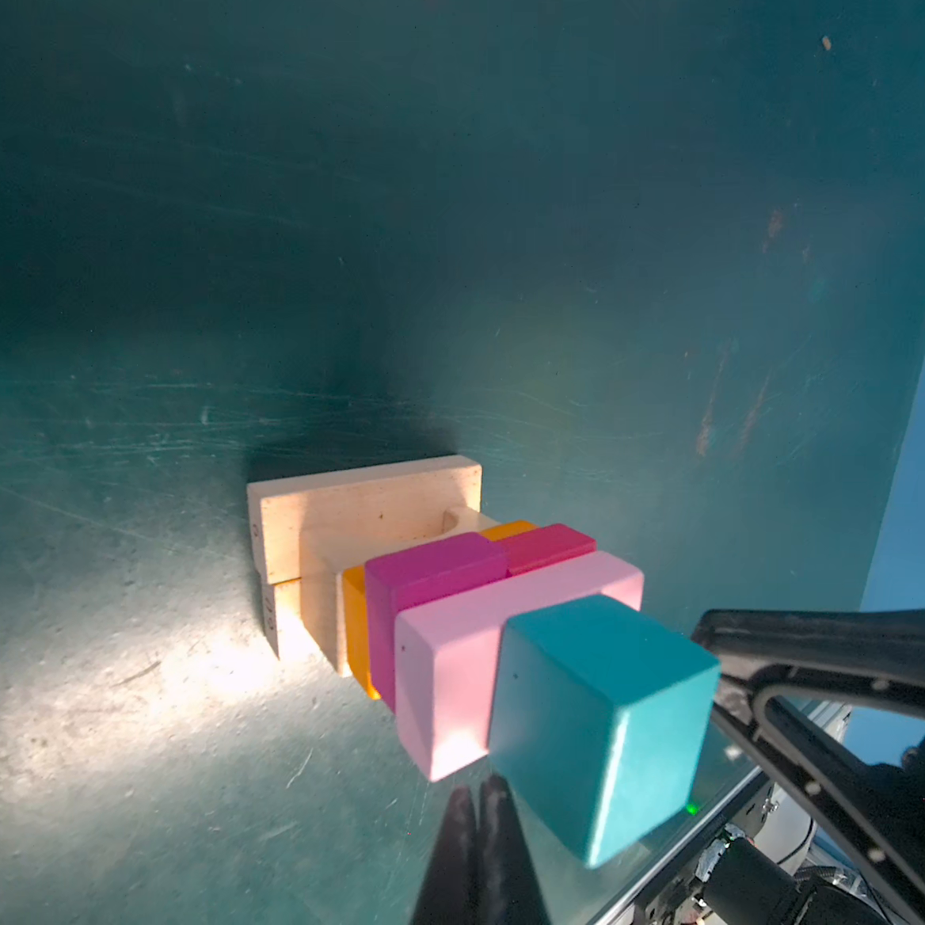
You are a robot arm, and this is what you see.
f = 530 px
Question: Scanning the photo from the right edge inward, does the pink block seen at <452, 629> show up earlier than the teal cube seen at <606, 685>?
A: no
B: yes
Answer: A

Question: Which edge of the image, right or left, should be trimmed inward to remove the teal cube seen at <606, 685> while keeping the pink block seen at <452, 629>?
A: right
B: left
Answer: A

